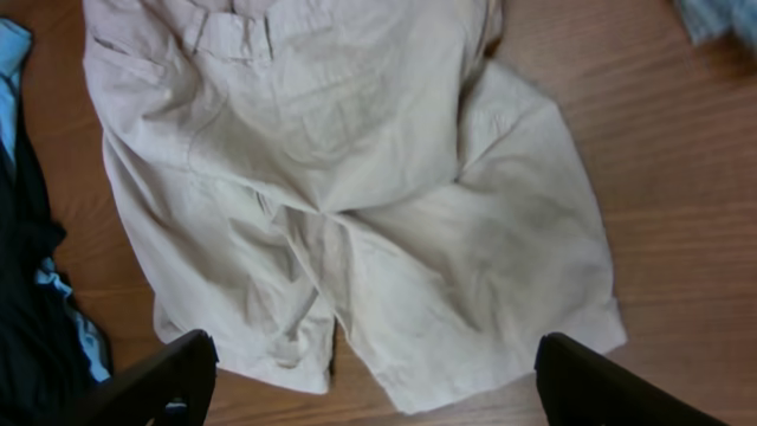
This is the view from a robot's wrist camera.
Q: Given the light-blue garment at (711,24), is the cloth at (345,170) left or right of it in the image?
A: left
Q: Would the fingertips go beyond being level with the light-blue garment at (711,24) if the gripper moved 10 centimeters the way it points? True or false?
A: False.
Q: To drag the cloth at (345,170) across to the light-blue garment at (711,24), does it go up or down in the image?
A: up
